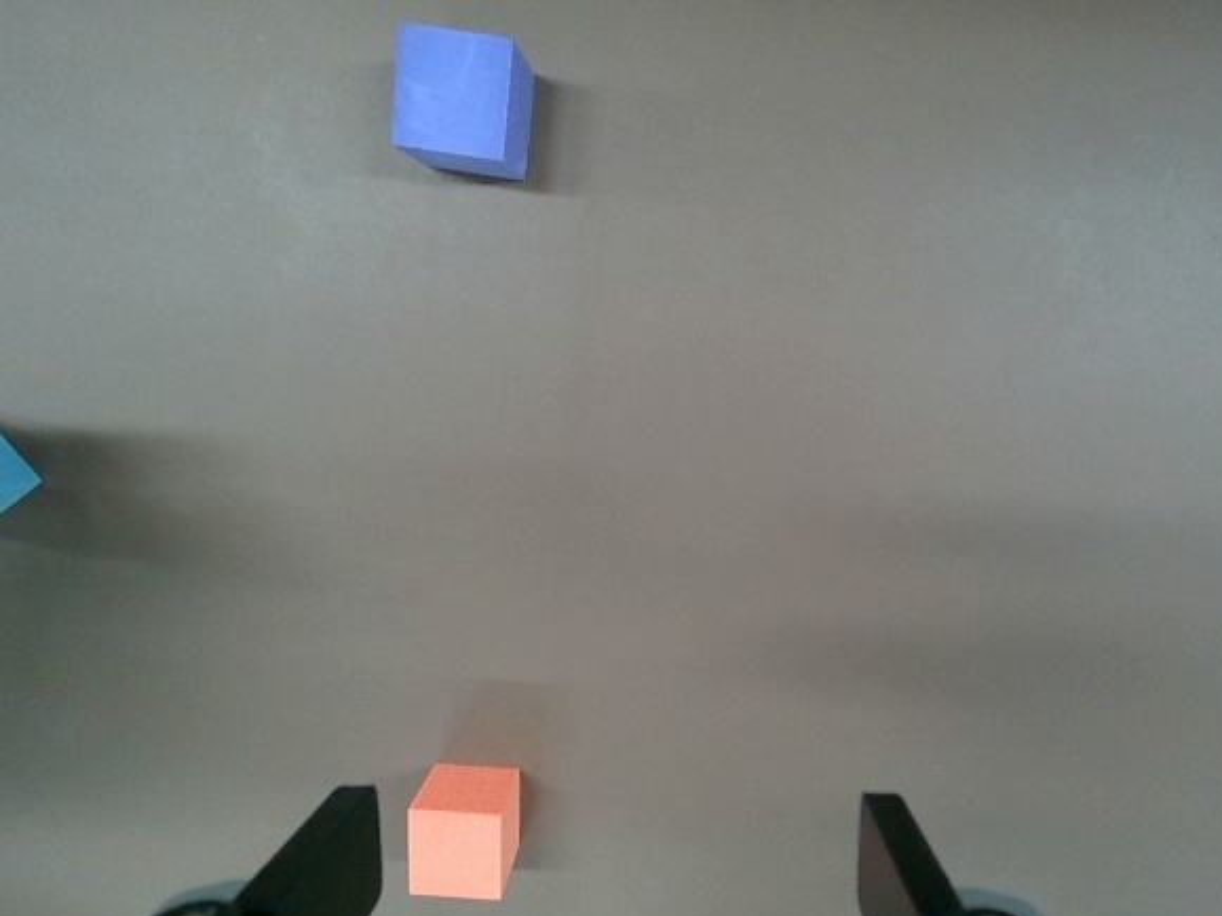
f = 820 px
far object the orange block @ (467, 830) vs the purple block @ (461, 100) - The orange block
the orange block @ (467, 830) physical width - 0.073 m
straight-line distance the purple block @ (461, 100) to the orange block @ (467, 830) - 0.432 m
